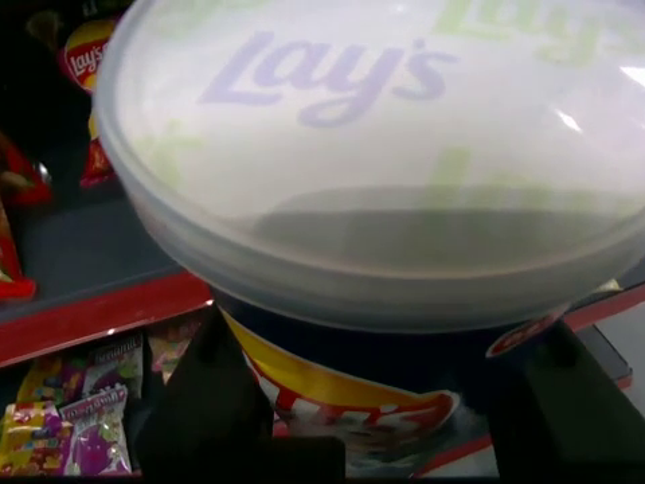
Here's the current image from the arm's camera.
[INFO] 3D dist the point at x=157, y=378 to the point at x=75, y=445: 15.2 centimeters
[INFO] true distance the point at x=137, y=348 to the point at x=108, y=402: 11.9 centimeters
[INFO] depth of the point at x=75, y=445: 70.2 centimeters
